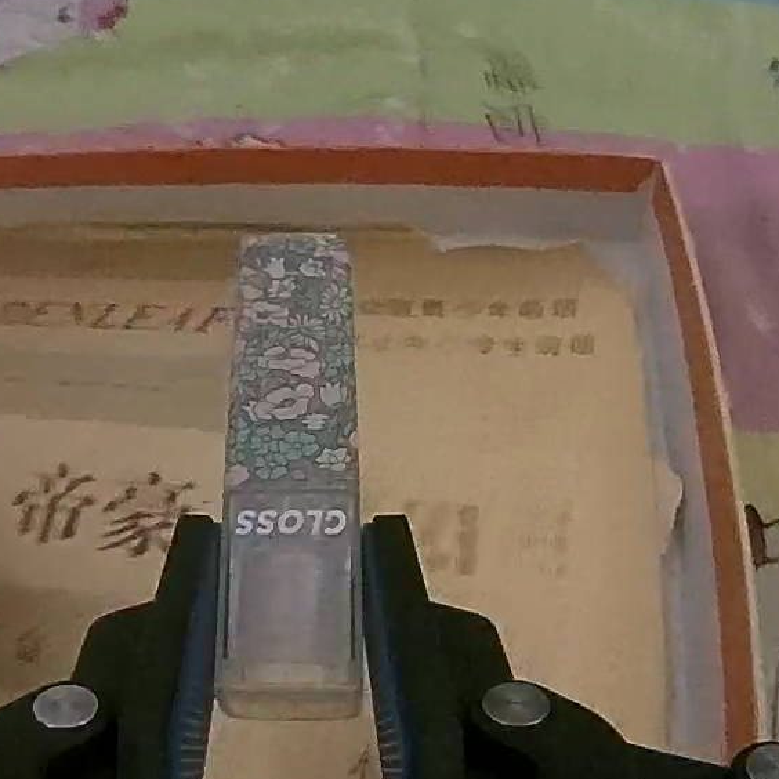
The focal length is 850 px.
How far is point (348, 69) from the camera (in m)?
0.343
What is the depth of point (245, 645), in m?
0.109
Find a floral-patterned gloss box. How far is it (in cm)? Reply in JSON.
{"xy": [294, 406], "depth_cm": 12.8}
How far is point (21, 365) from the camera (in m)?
0.250
